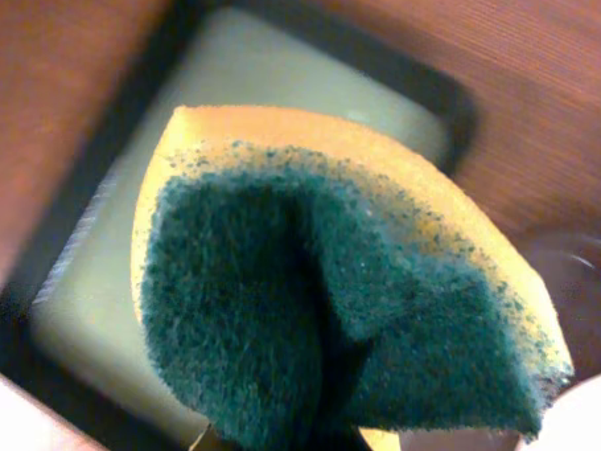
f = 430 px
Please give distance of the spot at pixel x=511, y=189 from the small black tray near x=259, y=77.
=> 171 mm
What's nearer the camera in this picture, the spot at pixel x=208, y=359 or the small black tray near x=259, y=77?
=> The spot at pixel x=208, y=359
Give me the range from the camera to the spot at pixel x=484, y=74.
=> 267 mm
